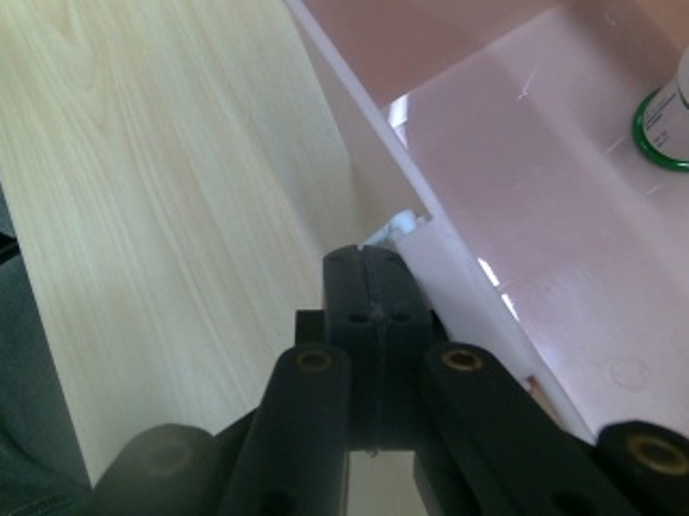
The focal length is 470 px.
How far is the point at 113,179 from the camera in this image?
0.246 meters

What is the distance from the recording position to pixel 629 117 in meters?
0.206

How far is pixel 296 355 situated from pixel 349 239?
0.147m

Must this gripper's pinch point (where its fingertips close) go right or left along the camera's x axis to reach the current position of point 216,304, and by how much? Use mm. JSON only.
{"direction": "left", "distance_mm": 65}

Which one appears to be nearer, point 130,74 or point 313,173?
point 313,173

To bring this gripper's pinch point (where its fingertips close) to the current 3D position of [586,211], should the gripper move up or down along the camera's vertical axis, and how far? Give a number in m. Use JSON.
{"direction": "up", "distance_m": 0.026}

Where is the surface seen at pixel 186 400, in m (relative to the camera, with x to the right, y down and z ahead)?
(-0.075, 0.068, 0.217)

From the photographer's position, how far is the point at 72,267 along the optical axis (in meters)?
0.241

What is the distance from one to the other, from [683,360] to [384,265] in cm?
15.1

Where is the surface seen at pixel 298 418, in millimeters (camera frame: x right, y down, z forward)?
(-6, 21, 60)

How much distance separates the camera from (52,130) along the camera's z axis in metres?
0.260

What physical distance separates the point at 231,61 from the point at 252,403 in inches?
6.98

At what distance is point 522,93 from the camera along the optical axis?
21.7cm

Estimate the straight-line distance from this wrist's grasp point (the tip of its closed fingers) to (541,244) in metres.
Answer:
0.122

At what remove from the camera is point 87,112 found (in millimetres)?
258

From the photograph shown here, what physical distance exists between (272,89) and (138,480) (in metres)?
0.221

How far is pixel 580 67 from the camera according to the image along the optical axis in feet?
0.703

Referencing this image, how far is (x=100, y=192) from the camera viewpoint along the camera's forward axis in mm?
246

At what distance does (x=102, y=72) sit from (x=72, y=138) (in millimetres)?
43

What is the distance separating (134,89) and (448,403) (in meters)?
0.259

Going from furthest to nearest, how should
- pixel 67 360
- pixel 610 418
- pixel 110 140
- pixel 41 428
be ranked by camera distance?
pixel 41 428 → pixel 110 140 → pixel 67 360 → pixel 610 418

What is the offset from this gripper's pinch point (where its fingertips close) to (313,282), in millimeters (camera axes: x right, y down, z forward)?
(-18, 5, 105)

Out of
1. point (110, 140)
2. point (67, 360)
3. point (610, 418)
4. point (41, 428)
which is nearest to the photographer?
point (610, 418)

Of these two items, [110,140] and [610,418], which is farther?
[110,140]

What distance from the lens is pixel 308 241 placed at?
0.222 meters

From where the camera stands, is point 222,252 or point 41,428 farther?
point 41,428

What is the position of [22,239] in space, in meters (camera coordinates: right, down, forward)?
(-0.179, -0.010, 0.249)
